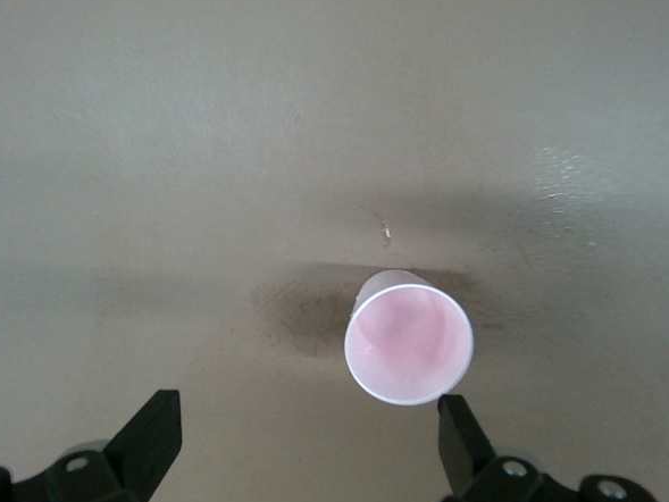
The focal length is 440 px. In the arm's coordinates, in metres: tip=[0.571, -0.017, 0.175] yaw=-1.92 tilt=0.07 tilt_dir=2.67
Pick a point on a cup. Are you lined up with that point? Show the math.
Cup: pixel (409, 337)
Going straight down, the gripper lands at: (327, 294)
Gap right in the picture ≈ 0.061 m
Gap up in the picture ≈ -0.030 m
Picture right, in the arm's axes = (cos(yaw), sin(yaw)) = (cos(-1.92), sin(-1.92)) = (-0.342, -0.940)
Picture up, in the arm's axes = (-sin(yaw), cos(yaw)) = (0.940, -0.342)
Move = gap right × picture right + gap up × picture up = 0.061 × (-0.342, -0.940) + (-0.030) × (0.940, -0.342) = (-0.049, -0.047) m
Goal = tip + move = (0.571, -0.017) + (-0.049, -0.047) = (0.522, -0.064) m
Distance to move = √((-0.049)² + (-0.047)²) = 0.068 m
Lined up (within 0.02 m)? 0.068 ≥ 0.02, so no
